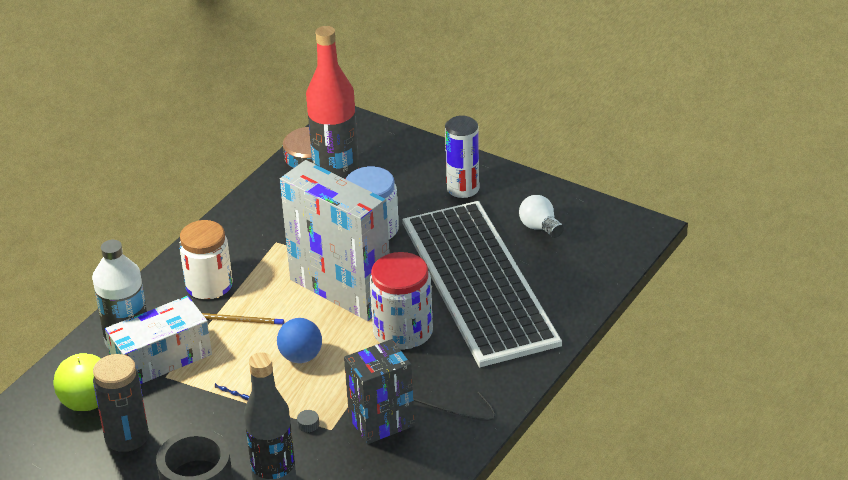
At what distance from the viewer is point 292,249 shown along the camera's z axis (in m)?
2.85

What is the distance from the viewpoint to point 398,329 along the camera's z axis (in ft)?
8.97

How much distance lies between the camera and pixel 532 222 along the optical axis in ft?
9.66

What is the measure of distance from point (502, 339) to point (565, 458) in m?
0.90

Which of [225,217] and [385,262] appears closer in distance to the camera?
[385,262]

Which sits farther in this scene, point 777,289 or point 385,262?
point 777,289

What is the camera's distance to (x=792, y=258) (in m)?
4.03

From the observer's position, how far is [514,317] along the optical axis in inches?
109.77

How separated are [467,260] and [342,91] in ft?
1.09

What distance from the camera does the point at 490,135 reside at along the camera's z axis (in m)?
4.41

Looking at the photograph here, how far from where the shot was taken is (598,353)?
3.82m

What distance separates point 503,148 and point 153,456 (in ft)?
6.29

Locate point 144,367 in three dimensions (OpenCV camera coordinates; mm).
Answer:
(-406, 185, 2712)

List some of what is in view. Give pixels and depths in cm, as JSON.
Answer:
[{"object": "cap", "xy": [308, 421], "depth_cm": 263.5}, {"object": "pen", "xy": [243, 319], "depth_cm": 282.0}]

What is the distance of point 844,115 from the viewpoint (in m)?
4.43

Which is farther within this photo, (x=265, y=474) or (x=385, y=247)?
(x=385, y=247)

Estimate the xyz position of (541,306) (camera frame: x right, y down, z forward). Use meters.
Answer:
(0.177, 0.100, 2.813)

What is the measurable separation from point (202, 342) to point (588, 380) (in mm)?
1213
